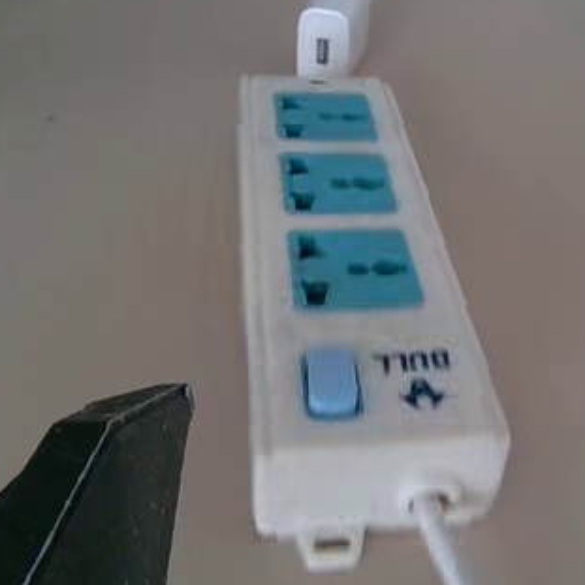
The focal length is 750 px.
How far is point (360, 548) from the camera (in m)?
0.18
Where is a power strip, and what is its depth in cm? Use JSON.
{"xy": [375, 401], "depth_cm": 17.0}
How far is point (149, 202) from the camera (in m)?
0.27
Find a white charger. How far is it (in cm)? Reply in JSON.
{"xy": [333, 25], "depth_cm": 30.8}
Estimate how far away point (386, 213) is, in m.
0.22
